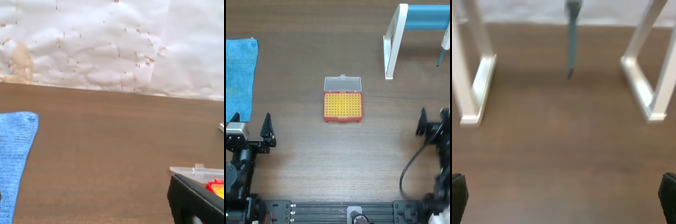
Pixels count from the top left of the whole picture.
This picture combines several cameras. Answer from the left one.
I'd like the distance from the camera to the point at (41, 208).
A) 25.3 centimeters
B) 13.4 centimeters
A) 25.3 centimeters
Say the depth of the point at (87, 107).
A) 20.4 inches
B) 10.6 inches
A) 20.4 inches
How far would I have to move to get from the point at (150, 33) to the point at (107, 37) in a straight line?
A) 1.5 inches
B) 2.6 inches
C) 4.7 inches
C) 4.7 inches
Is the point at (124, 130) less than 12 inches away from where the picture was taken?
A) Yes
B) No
B) No
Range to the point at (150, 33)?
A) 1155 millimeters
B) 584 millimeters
B) 584 millimeters
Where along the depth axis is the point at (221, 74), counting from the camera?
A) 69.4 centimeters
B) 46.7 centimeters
A) 69.4 centimeters
